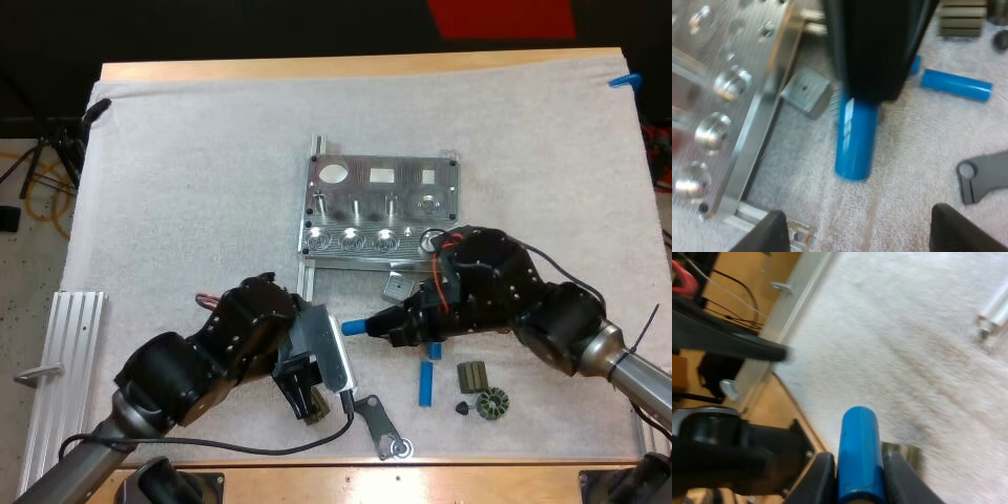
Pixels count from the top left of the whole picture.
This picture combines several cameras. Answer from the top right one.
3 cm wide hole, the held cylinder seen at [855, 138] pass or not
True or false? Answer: true
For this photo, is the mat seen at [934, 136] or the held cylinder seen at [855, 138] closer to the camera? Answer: the held cylinder
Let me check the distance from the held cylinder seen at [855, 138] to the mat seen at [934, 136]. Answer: approximately 19.8 cm
